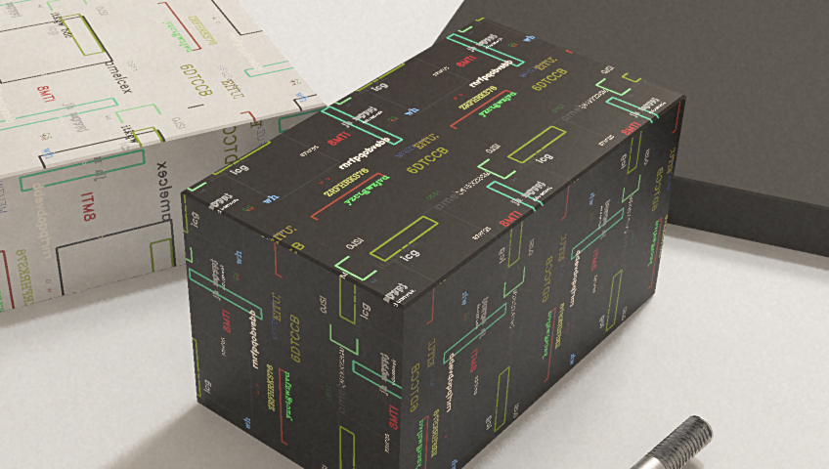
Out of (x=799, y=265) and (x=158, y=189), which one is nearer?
(x=158, y=189)

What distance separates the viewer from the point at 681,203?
0.535 m

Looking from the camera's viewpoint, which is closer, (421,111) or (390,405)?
(390,405)

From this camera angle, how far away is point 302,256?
15.21 inches

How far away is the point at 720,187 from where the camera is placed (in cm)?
52.6

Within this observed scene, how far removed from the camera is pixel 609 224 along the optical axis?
0.452 metres

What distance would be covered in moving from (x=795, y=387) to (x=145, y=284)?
222mm

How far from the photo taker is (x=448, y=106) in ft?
1.475

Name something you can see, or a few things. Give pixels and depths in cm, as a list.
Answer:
- box (428, 251): 38.8 cm

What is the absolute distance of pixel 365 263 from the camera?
0.383 meters

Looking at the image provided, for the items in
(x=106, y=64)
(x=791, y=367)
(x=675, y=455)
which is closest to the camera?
(x=675, y=455)

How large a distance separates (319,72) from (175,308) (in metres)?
0.168

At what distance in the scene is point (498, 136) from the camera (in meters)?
0.437

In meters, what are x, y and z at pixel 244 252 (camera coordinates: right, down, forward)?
(-0.047, 0.005, 0.402)

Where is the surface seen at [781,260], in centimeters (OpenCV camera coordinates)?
(13.3, 0.9, 52.6)

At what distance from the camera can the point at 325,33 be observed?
2.153ft

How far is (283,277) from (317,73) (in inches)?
9.64

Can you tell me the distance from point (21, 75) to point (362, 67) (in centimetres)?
16.7
